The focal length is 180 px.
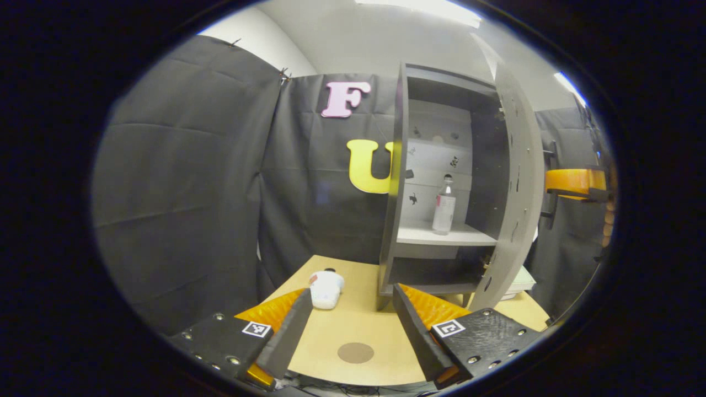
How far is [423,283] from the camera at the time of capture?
55.7cm

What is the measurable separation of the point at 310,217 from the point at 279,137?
60.1cm

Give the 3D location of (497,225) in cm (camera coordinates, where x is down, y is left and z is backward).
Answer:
(9.5, -51.2, -45.9)

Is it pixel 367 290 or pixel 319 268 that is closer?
pixel 367 290

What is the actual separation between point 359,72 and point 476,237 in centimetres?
134.2

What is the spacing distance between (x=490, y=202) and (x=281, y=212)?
1.086 m

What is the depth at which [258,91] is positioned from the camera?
785 mm

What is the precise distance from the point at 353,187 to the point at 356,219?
20.5 cm

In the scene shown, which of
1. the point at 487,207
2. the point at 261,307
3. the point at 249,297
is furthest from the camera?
the point at 249,297

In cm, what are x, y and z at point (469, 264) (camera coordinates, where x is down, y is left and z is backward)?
(31.2, -51.2, -59.8)

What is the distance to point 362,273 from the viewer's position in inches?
34.31

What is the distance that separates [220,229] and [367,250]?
0.832 metres

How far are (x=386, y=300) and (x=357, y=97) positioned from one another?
1264 mm

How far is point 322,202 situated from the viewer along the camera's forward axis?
1.005m

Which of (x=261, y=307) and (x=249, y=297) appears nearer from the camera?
(x=261, y=307)

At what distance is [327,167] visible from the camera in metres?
0.986

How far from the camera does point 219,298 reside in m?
0.616

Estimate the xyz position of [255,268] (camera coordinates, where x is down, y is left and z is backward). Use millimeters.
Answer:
(486, 612, -923)

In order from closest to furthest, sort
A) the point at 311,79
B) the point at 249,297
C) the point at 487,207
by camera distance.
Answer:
the point at 487,207, the point at 249,297, the point at 311,79

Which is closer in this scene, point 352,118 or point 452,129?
point 452,129

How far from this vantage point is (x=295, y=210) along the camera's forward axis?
1.023m

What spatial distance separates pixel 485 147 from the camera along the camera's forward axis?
1.858 feet

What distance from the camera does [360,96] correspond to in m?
0.964
